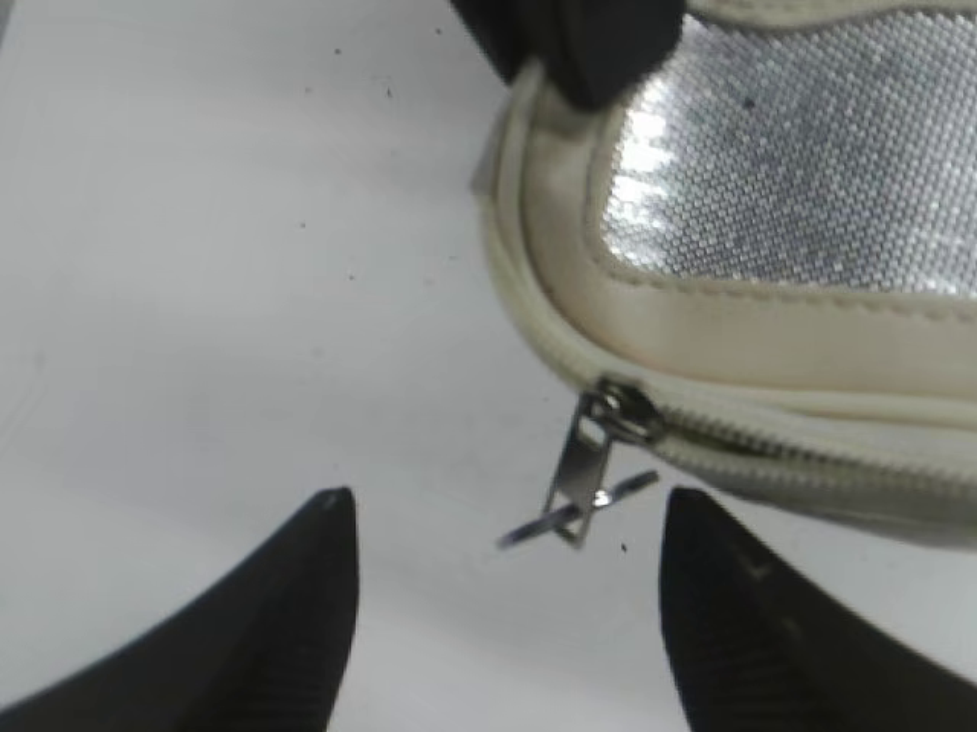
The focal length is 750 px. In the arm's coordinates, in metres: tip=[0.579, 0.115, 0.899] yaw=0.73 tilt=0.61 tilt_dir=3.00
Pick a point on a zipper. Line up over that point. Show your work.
Zipper: at (764, 436)
Spot straight below the gripper: (668, 473)
Offset right in the image ≈ 0.039 m
Offset up in the image ≈ 0.017 m
Image right, in the arm's axes = (cos(yaw), sin(yaw)) = (cos(0.73), sin(0.73)) = (0.745, 0.667)
Image up, in the arm's axes = (-sin(yaw), cos(yaw)) = (-0.667, 0.745)
Move = offset right × image right + offset up × image up = 0.039 × (0.745, 0.667) + 0.017 × (-0.667, 0.745) = (0.018, 0.039) m
Target = tip + move = (0.579, 0.115) + (0.018, 0.039) = (0.597, 0.154) m
Length of the move = √(0.018² + 0.039²) = 0.043 m
Lined up to begin with (within 0.02 m)? 0.043 ≥ 0.02, so no
